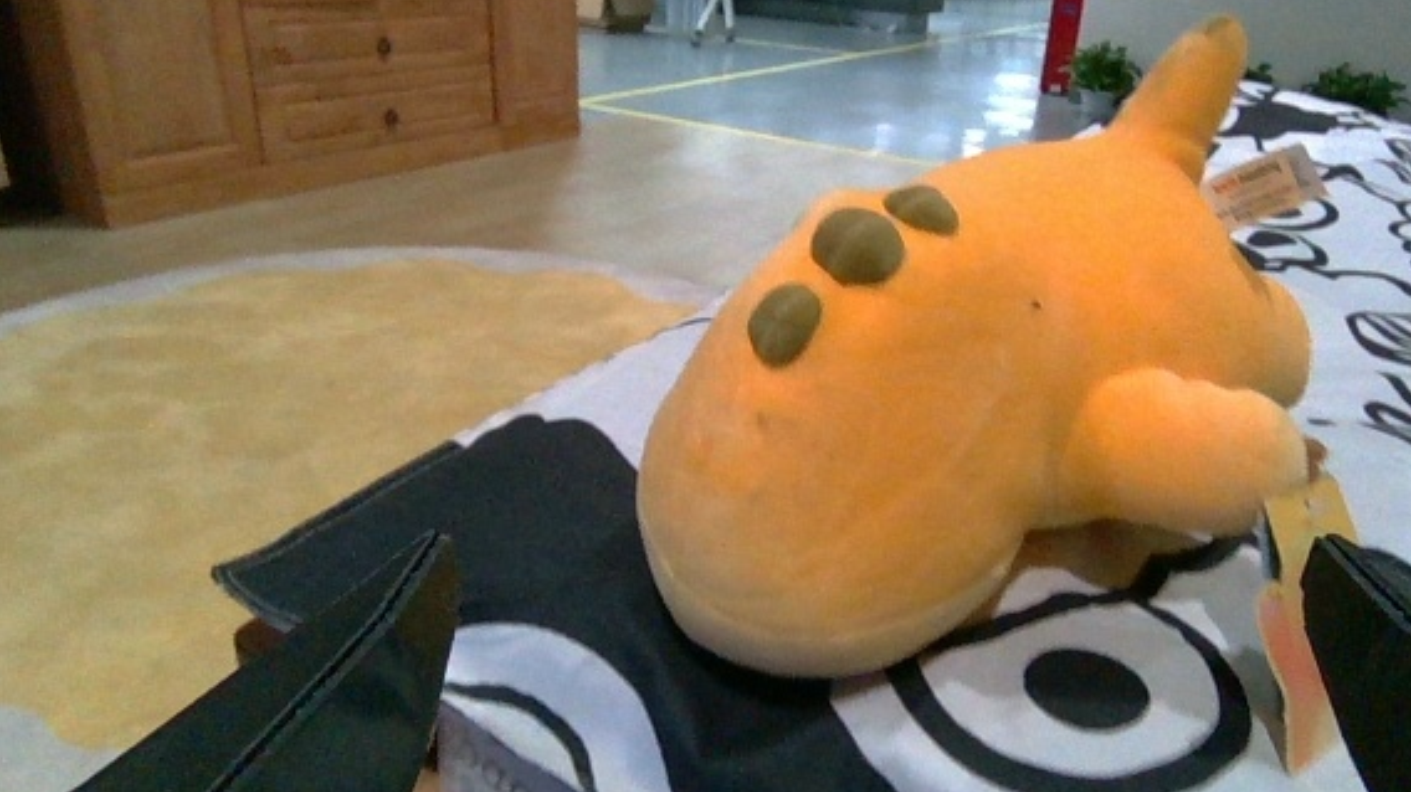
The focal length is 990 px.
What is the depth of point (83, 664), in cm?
98.3
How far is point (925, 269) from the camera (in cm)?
24.6
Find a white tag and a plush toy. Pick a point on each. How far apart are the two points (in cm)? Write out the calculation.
White tag: at (1280, 180), depth ≈ 32.7 cm
Plush toy: at (982, 353), depth ≈ 25.1 cm
Offset in the image plane ≈ 12.8 cm
Depth offset = 32.7 - 25.1 = 7.6 cm
Total distance = √(offset in the image plane² + depth offset²) = √(12.8² + 7.6²) = 14.9 cm
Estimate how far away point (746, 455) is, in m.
0.234
